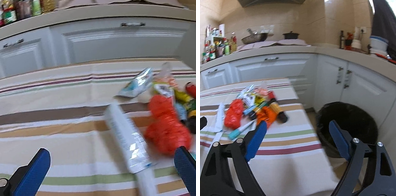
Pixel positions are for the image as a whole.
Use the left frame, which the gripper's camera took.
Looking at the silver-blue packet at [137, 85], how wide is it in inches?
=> 1.3 inches
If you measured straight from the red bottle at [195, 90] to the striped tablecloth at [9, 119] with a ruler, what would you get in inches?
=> 14.8 inches
